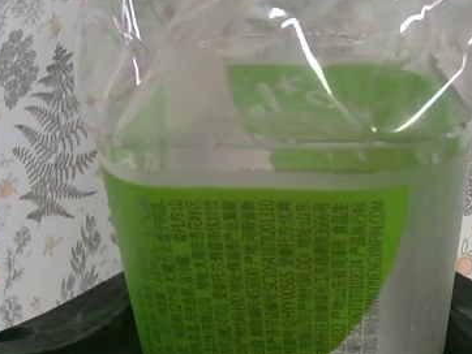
### How far does the bottle at pixel 271,246 sit to either side of the jaws?
0.3 cm left

